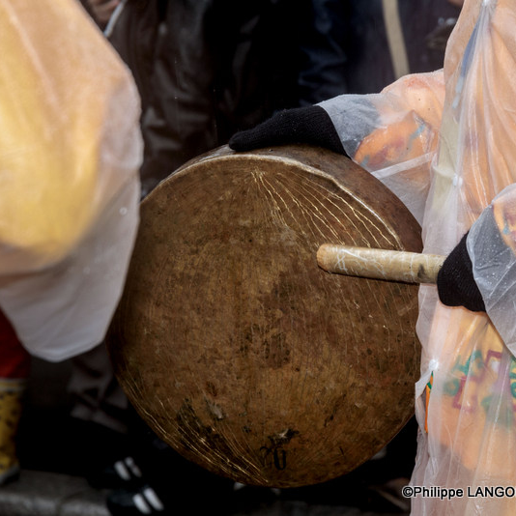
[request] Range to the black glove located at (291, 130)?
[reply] ~1.752 meters
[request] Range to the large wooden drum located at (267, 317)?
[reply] ~1.743 meters
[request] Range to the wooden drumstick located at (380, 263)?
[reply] ~1.585 meters
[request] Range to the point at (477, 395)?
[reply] ~1.545 meters
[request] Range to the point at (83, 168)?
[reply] ~1.322 meters
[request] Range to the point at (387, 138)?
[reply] ~1.819 meters
